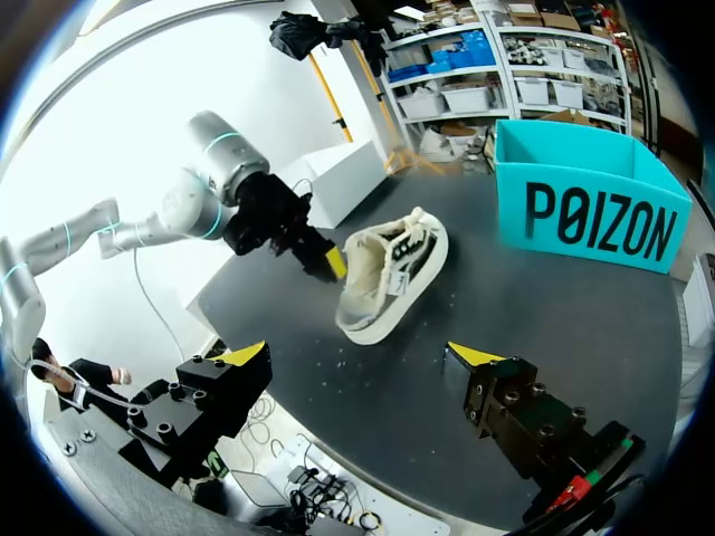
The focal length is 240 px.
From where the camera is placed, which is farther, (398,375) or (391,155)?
(391,155)

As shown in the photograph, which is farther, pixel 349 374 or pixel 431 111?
pixel 431 111

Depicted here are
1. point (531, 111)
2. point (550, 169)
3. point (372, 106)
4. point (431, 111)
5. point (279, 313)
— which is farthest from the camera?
point (372, 106)

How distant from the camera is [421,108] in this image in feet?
6.064

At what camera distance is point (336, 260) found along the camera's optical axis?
0.307 metres

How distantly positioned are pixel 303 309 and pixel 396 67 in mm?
2644

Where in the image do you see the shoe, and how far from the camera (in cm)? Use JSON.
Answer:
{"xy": [385, 290], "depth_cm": 31.3}

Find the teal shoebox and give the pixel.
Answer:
(598, 223)

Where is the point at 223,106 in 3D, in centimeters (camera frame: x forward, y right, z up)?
(121.5, -97.5, 115.0)

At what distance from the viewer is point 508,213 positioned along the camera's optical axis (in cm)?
30.5

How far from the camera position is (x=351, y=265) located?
13.83 inches

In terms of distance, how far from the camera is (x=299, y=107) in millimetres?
1612

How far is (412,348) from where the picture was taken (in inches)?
11.69

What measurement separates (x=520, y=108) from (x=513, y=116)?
10.6 centimetres

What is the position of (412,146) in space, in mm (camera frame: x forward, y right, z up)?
(2354, 605, 1322)

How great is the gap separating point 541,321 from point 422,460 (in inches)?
8.96

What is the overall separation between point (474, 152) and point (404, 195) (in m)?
1.425

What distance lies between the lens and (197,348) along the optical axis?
1.451 metres

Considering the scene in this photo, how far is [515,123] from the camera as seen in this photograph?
0.385 meters
